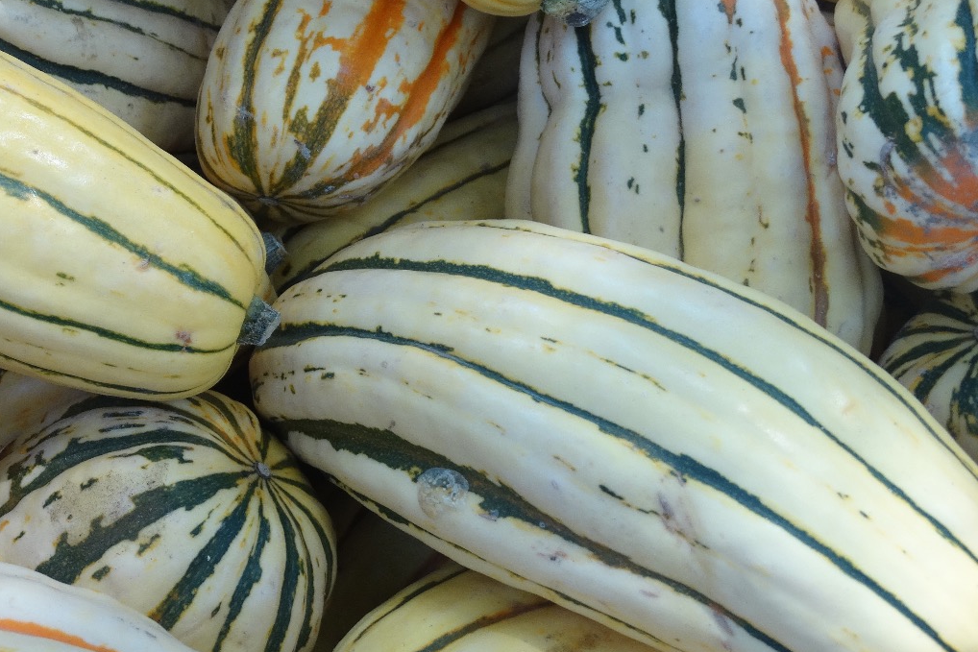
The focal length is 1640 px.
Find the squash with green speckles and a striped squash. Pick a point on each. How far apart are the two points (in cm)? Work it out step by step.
Squash with green speckles: pixel (699, 124), depth ~ 45.6 cm
Striped squash: pixel (161, 522), depth ~ 41.2 cm
Offset across the image ~ 17.7 cm
Depth offset = 45.6 - 41.2 = 4.4 cm
Distance = sqrt(offset across the image**2 + depth offset**2) = sqrt(17.7**2 + 4.4**2) = 18.2 cm
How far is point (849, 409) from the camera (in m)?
0.388
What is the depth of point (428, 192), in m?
0.515
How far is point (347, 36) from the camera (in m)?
0.460
